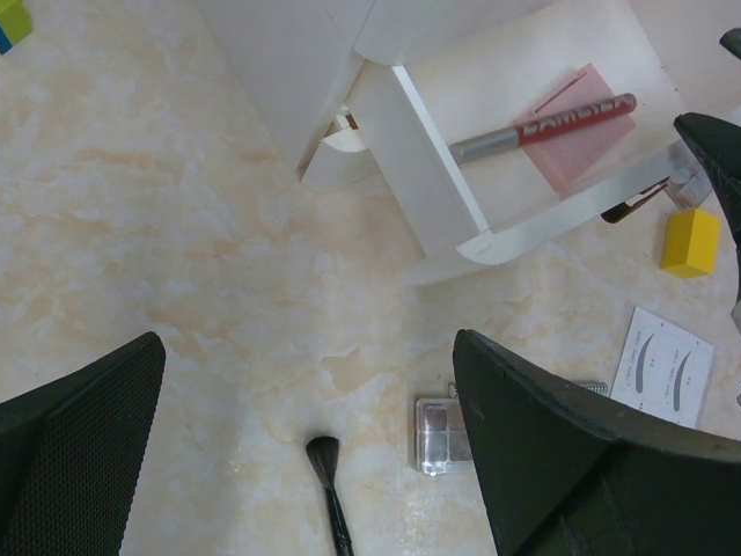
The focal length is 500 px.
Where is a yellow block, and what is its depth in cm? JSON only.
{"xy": [691, 241], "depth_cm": 40.2}
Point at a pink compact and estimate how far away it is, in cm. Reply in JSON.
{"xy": [587, 145], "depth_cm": 30.9}
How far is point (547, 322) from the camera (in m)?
0.393
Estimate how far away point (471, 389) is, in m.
0.131
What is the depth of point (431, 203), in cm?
25.4
